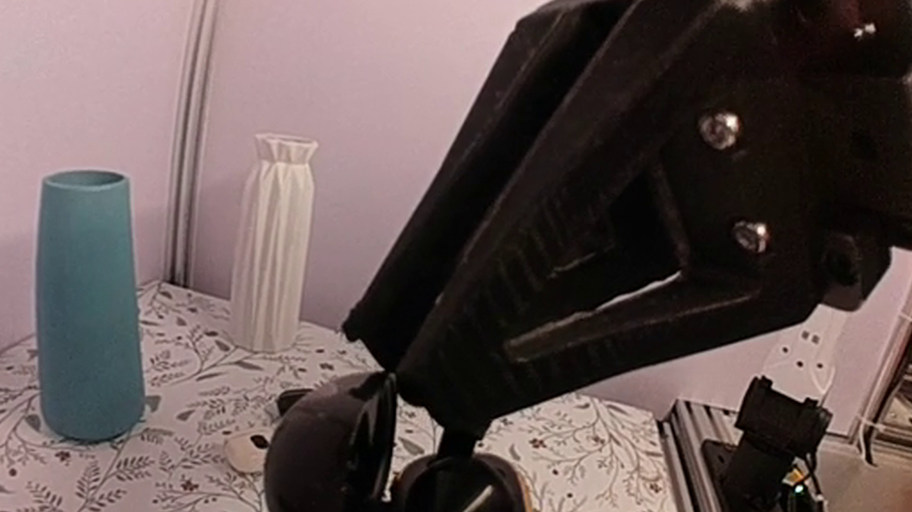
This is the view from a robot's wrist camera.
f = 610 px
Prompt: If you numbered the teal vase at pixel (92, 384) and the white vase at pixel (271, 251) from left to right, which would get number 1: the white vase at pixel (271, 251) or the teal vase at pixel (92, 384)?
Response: the teal vase

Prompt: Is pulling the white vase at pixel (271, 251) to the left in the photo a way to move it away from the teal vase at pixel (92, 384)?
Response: no

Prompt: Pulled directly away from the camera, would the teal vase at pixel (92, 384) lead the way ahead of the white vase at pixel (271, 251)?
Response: no

